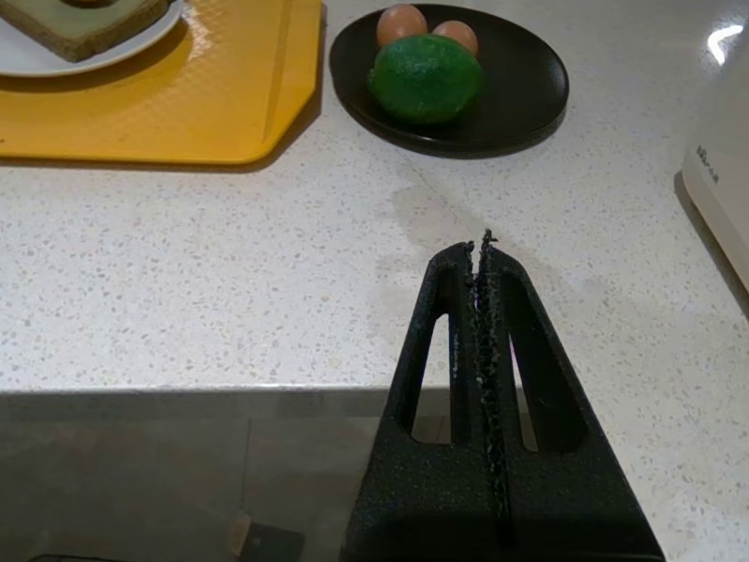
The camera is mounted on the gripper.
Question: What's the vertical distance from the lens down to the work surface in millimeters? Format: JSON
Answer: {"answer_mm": 307}

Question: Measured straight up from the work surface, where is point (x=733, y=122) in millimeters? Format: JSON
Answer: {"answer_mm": 77}

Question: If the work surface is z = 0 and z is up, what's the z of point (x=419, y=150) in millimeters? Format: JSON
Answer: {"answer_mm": 0}

